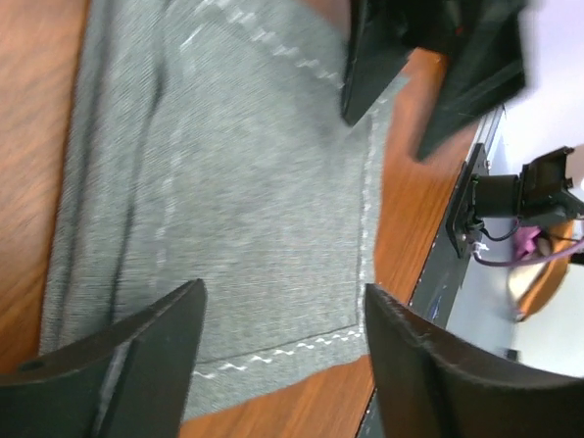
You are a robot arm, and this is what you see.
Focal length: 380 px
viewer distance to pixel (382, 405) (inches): 4
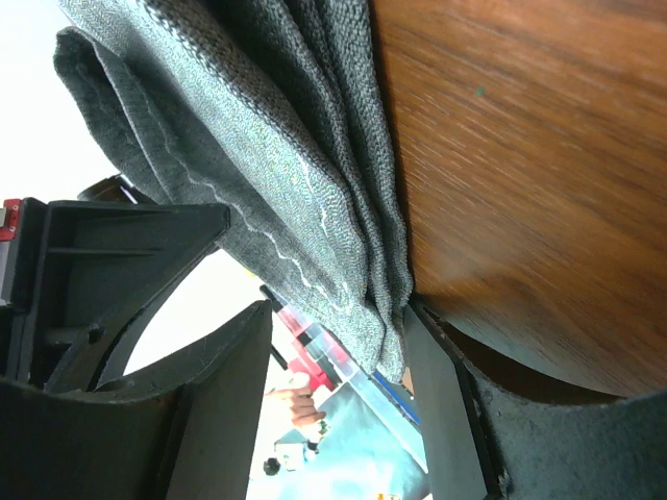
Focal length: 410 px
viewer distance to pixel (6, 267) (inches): 7
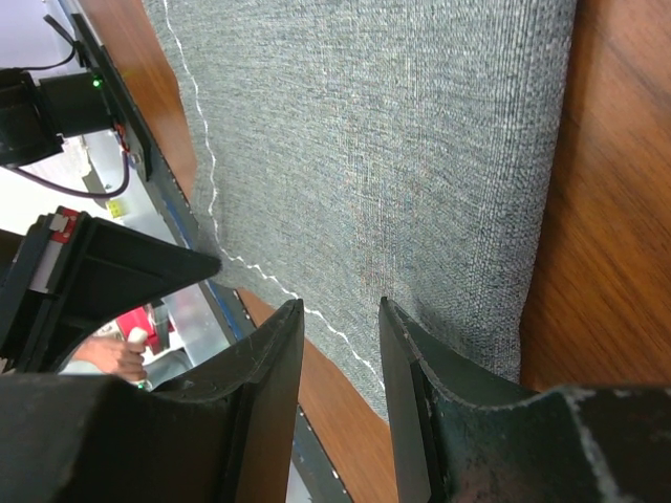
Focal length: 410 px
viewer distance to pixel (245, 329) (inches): 16
